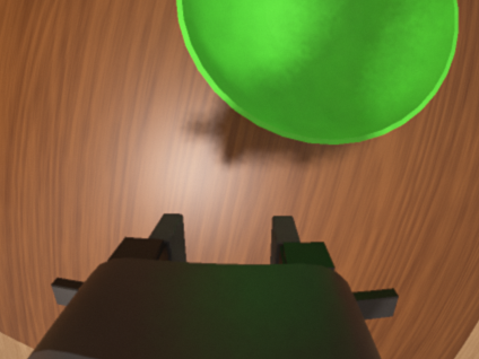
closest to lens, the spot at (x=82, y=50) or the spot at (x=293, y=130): the spot at (x=293, y=130)
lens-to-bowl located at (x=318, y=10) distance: 8.0 inches
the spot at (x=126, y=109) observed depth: 9.1 inches
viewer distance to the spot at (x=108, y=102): 9.0 inches
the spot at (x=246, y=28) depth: 8.1 inches
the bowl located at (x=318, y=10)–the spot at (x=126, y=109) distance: 6.3 inches
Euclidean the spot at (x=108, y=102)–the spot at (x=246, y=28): 4.6 inches
